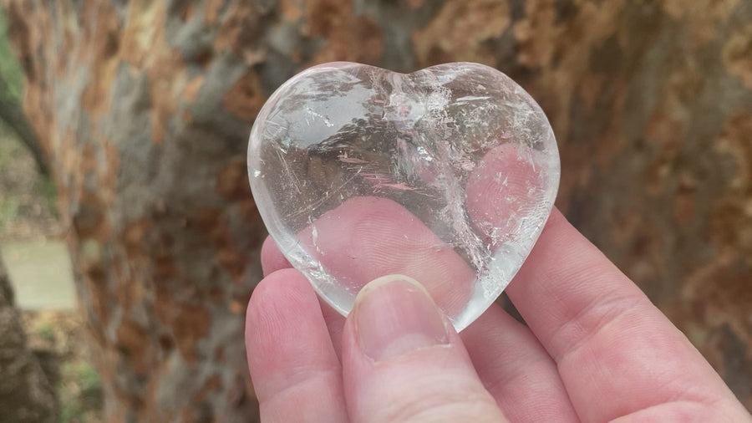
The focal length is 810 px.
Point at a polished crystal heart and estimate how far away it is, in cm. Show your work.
Position in the image: (403, 180)
Edges: (248, 163), (554, 196)
Apparent span = sqrt((554 - 248)^2 + (196 - 163)^2) = 308 px
Actual span: about 5.5 cm
Distance = focal length * actual span / apparent span = 810 * 5.5 / 308 = 14.5 cm
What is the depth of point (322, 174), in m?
0.141
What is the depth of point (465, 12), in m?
0.171
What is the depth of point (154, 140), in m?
0.182
